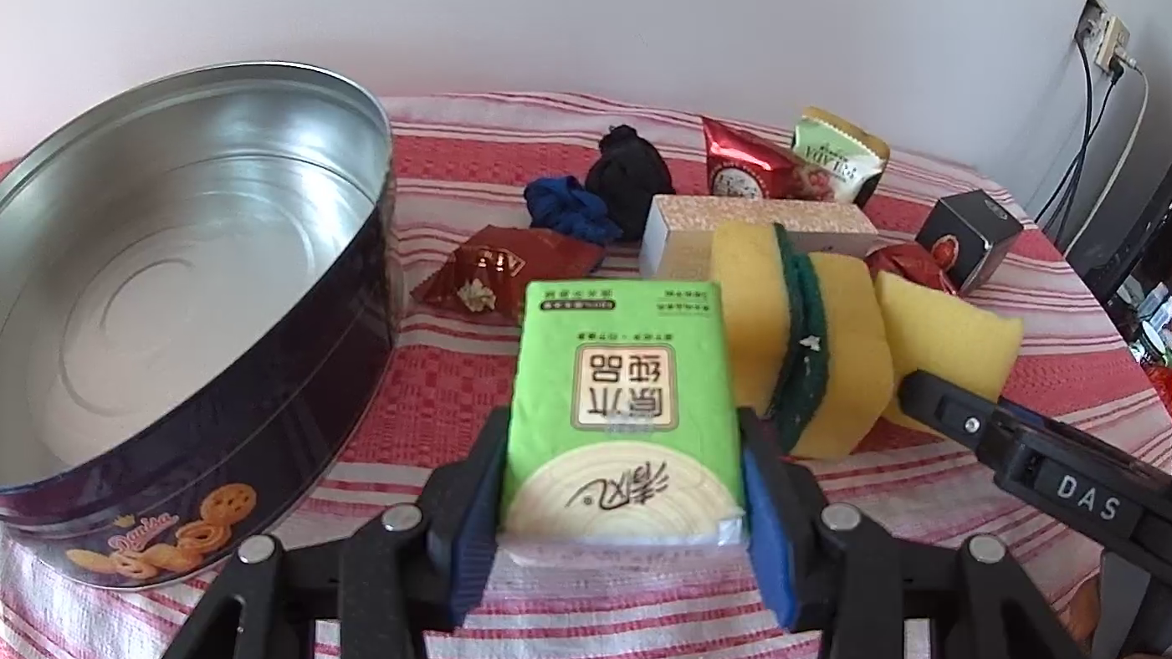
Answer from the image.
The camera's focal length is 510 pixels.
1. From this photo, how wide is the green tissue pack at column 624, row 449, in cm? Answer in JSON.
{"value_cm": 4.8}
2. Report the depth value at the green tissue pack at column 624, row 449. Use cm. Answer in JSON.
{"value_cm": 9.9}
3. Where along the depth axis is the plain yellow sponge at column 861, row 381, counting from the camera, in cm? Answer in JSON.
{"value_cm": 15.4}
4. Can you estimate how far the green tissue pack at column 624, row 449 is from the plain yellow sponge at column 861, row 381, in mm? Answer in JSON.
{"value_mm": 96}
